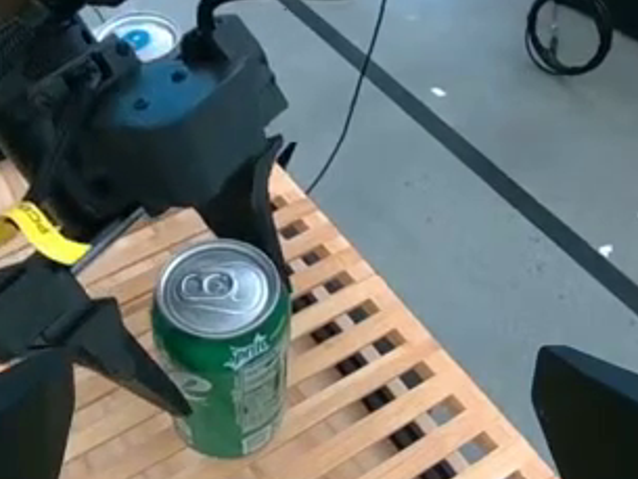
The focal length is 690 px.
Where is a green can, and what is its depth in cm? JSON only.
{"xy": [222, 352], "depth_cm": 29.4}
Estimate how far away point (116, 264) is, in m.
0.469
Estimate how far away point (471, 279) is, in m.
1.669
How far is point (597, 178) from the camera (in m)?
1.876
